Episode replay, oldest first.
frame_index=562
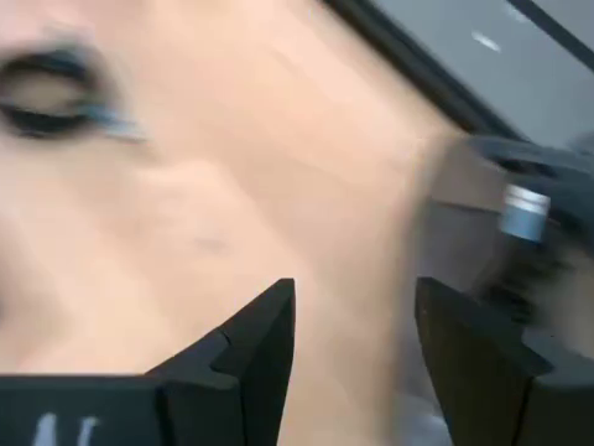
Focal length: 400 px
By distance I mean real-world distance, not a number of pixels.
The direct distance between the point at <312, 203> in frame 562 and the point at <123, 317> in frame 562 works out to 14.2 centimeters.
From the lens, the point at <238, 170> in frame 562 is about 28.1 centimeters away.
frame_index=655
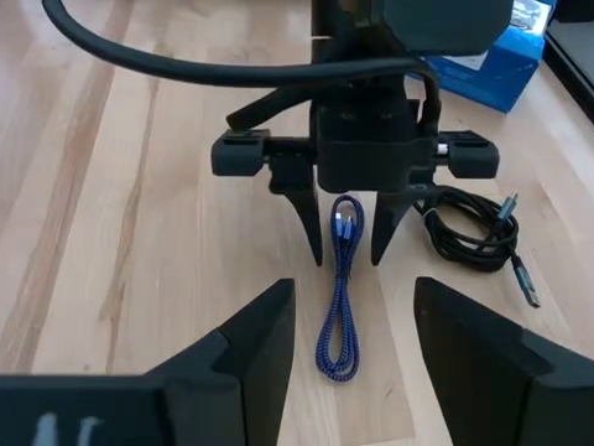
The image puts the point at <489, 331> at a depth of 7.0 centimeters.
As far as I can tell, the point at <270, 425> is 7.6 centimeters from the camera.
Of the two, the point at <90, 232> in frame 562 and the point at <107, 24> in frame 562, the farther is the point at <107, 24> in frame 562.
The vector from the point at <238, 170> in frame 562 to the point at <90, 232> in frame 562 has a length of 10.7 centimeters.
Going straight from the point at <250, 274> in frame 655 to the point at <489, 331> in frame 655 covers 23.5 centimeters.
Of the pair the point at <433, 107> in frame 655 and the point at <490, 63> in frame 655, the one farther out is the point at <490, 63> in frame 655.
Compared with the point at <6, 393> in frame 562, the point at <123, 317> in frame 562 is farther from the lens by 22.0 centimeters.
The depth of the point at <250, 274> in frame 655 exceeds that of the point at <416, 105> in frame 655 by 9.4 centimeters.
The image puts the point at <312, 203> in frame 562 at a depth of 27.3 centimeters.
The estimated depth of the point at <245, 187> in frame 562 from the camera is 27.7 centimeters.
